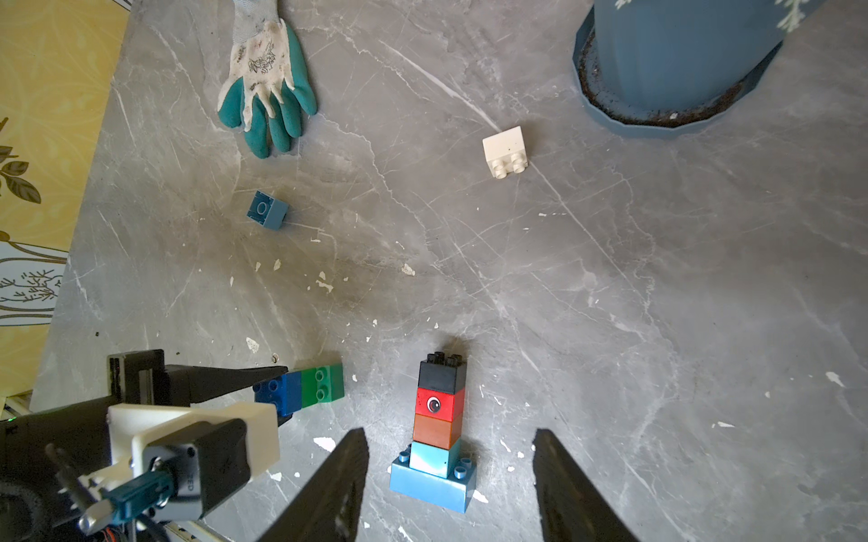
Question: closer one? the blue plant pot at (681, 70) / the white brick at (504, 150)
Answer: the blue plant pot

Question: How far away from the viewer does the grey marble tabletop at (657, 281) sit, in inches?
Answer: 9.2 inches

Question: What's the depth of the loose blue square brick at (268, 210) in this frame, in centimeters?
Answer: 34.3 centimeters

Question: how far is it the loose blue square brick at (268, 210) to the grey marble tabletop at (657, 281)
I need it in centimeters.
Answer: 38.3 centimeters

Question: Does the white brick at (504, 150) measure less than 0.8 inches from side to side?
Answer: no

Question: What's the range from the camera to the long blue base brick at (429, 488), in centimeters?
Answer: 23.5 centimeters

